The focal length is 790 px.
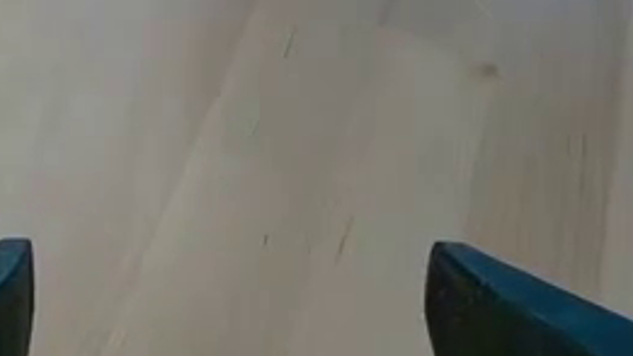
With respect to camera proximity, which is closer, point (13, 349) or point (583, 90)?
point (13, 349)

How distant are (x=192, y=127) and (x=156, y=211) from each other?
1.40 inches

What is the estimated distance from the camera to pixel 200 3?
0.298 m

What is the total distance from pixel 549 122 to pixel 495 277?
8.67 inches

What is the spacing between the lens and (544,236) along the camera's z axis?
0.285 meters

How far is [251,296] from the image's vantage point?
0.248 m

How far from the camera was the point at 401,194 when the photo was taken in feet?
0.917

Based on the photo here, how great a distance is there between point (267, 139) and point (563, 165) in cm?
10.6

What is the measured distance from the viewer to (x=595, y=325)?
87mm

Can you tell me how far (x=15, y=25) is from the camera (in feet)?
0.899

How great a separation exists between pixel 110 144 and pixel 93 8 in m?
0.060

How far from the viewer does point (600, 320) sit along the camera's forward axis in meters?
0.089

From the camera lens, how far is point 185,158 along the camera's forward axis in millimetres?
265

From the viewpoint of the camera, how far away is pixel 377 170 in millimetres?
281

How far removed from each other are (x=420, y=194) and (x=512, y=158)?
3.9 centimetres

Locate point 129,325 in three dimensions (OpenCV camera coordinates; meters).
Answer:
(-0.057, 0.045, 0.233)

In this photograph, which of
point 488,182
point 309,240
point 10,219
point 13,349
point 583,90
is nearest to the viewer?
point 13,349

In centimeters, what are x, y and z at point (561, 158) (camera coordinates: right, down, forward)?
(8.4, -0.7, 30.3)

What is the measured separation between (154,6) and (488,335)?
0.231m

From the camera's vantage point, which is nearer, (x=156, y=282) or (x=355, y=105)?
(x=156, y=282)

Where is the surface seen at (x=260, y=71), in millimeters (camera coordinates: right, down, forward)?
(-21, -39, 290)

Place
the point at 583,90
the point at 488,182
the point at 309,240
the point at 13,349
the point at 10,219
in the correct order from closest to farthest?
the point at 13,349, the point at 10,219, the point at 309,240, the point at 488,182, the point at 583,90

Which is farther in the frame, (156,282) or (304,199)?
(304,199)
